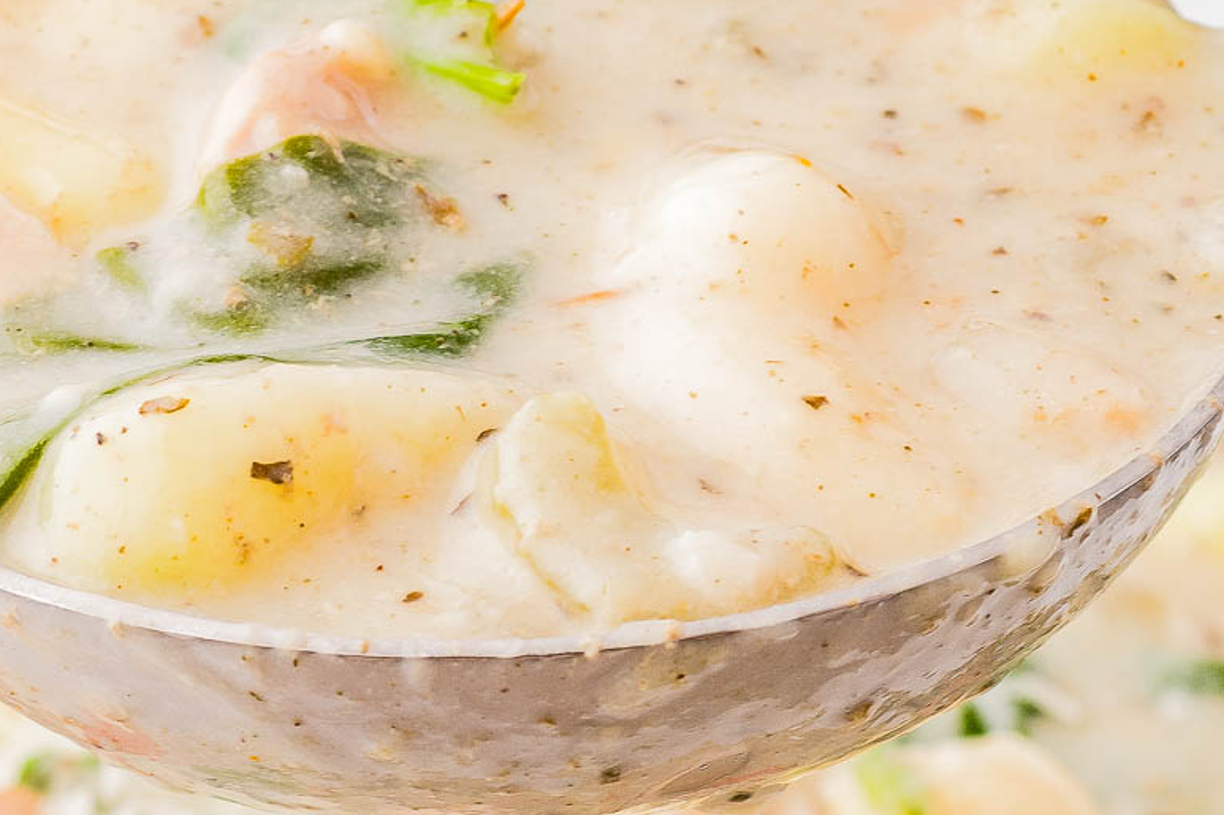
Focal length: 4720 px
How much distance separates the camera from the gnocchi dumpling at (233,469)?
10.6 inches
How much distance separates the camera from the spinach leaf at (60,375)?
11.1 inches
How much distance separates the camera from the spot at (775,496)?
10.9 inches
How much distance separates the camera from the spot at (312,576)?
10.8 inches
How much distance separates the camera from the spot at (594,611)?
10.6 inches
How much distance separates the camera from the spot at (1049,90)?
12.1 inches
